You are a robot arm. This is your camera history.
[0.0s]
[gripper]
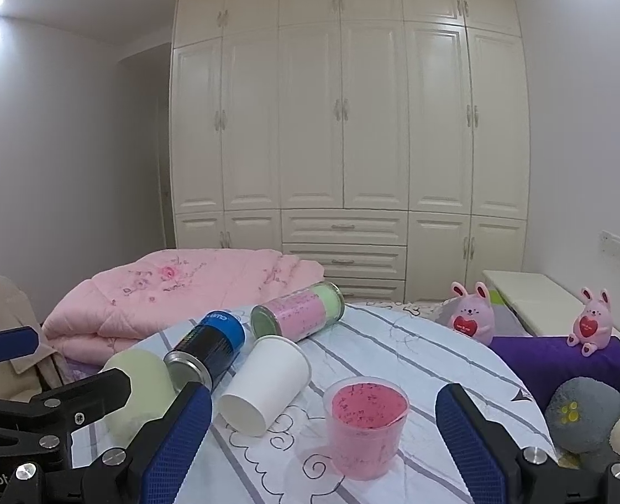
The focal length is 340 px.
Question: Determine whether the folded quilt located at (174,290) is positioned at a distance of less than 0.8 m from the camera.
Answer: No.

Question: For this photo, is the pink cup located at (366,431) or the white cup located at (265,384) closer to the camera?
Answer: The pink cup.

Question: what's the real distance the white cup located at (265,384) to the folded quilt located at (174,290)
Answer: 0.958 m.

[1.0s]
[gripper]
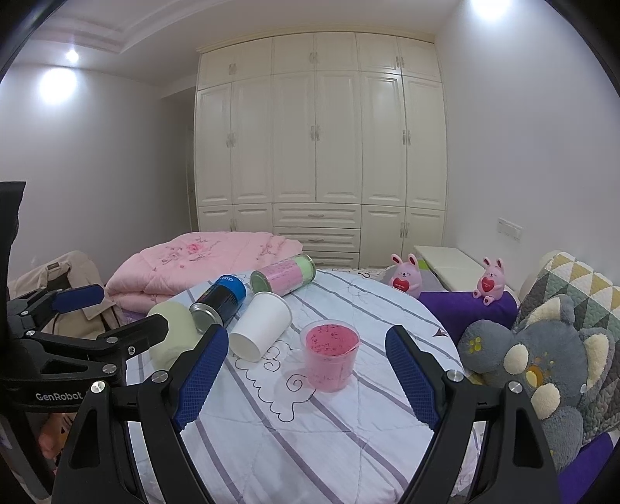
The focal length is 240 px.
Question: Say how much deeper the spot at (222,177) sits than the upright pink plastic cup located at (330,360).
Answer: 1.818 m.

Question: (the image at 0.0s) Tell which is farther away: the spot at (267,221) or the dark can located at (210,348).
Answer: The spot at (267,221).

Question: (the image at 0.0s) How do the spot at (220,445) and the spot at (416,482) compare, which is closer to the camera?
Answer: The spot at (416,482).

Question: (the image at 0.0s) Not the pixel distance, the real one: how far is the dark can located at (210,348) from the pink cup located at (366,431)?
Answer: 0.209 m.

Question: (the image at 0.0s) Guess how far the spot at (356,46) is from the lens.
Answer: 1.818 m.

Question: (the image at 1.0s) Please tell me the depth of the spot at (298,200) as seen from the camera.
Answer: 2.030 m.

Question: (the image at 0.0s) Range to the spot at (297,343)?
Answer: 0.463 m.

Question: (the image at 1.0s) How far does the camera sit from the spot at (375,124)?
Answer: 1.702 m.

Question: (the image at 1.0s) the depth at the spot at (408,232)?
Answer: 1.975 m.

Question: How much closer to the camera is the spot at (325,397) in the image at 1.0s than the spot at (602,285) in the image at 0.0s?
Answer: 0.757 m.

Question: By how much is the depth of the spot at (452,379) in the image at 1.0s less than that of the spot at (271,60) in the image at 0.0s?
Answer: 1.864 m.

